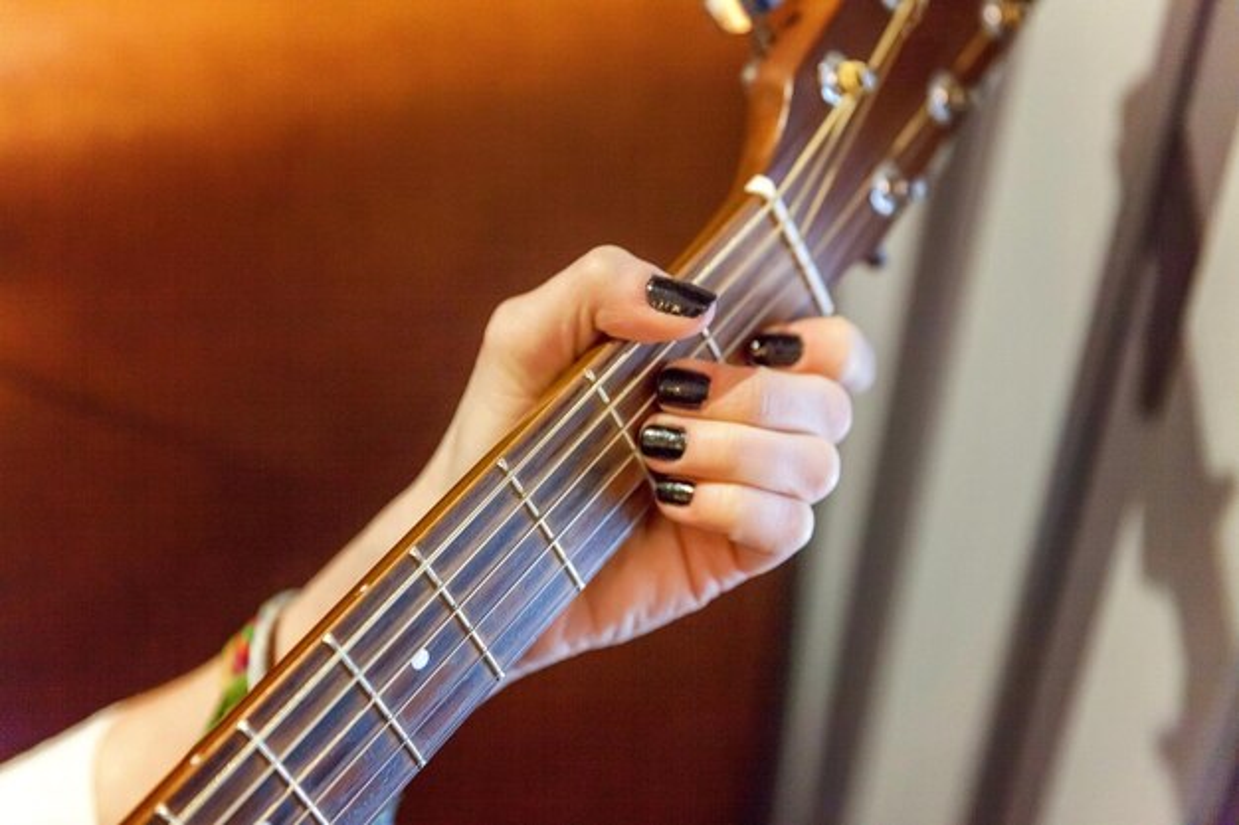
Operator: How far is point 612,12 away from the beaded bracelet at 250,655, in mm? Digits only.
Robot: 226
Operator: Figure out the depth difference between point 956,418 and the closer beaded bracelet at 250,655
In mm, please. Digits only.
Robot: 123
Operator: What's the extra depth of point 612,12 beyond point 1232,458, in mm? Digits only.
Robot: 71
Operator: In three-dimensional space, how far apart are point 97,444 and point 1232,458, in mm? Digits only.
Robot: 338
